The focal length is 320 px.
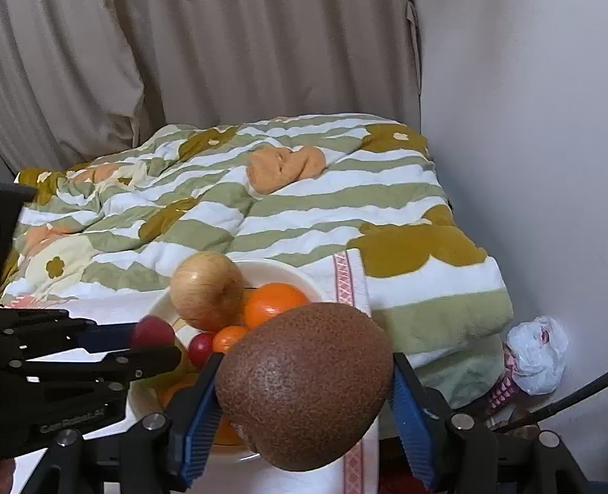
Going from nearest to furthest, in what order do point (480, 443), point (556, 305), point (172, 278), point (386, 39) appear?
1. point (480, 443)
2. point (172, 278)
3. point (556, 305)
4. point (386, 39)

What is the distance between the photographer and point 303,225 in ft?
2.272

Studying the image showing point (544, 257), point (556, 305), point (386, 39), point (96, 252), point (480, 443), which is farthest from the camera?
point (386, 39)

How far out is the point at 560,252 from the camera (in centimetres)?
46.7

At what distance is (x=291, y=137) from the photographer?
1019mm

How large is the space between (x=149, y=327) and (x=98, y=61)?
1.334 metres

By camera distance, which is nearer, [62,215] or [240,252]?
[240,252]

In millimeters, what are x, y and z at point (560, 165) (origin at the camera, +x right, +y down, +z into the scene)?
(481, -172, 435)

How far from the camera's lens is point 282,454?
80 millimetres

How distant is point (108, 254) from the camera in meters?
0.720

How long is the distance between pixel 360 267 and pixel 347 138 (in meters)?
0.680

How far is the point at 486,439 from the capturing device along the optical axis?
5.8 cm

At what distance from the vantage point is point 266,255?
1.939 ft

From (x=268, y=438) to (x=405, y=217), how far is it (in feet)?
2.063

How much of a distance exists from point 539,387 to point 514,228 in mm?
376

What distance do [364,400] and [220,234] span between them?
633 millimetres

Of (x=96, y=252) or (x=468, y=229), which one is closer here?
(x=96, y=252)

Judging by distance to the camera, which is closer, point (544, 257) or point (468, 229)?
point (544, 257)

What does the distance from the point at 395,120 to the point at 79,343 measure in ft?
4.678

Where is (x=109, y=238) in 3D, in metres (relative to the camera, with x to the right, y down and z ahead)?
(-0.528, -0.037, 0.742)

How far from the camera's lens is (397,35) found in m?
0.990

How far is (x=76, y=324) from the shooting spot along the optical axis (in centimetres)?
15.9

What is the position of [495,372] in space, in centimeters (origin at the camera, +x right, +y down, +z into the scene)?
(36.3, 22.6, 47.7)
